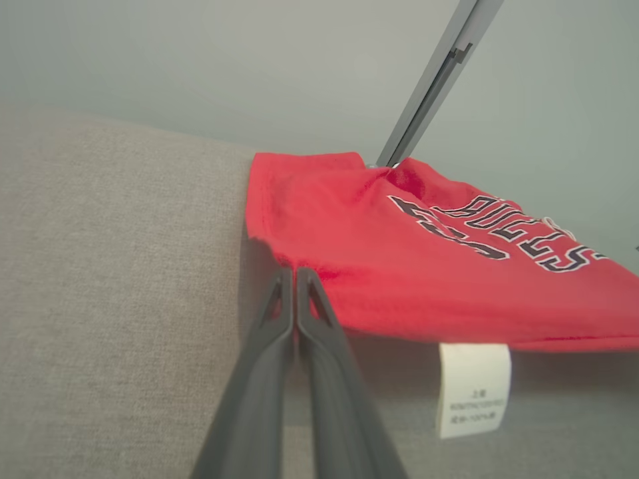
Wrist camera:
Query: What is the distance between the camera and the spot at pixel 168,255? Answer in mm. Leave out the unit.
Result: 210
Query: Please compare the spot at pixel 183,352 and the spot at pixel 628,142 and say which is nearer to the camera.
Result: spot at pixel 183,352
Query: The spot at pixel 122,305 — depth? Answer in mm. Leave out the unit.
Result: 176
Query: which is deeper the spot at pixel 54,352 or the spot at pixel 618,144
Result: spot at pixel 618,144
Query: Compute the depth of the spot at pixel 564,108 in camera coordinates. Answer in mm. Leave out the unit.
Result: 705
